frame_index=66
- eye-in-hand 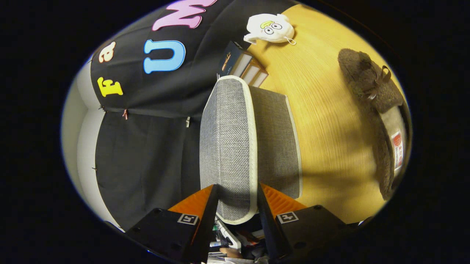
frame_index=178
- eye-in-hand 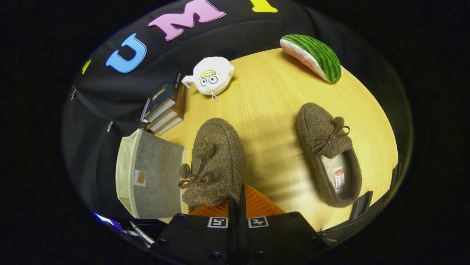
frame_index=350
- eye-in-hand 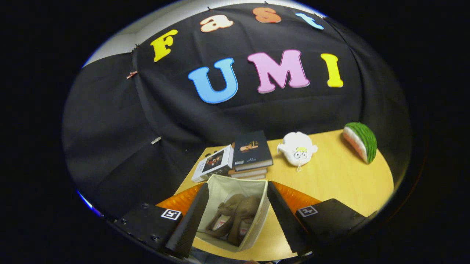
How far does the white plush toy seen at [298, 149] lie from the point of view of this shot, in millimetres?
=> ~481mm
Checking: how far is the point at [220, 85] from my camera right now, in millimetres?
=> ~709mm
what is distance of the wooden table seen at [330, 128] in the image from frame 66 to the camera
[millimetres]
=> ~176mm
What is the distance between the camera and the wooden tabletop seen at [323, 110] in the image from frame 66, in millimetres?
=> ~190mm
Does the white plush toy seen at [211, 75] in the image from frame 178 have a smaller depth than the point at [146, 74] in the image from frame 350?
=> Yes
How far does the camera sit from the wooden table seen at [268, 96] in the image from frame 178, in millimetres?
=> ~331mm
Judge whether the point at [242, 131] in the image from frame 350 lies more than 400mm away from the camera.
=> Yes
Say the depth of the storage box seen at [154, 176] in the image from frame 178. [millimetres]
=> ~233mm
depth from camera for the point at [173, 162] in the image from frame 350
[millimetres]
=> ~962mm
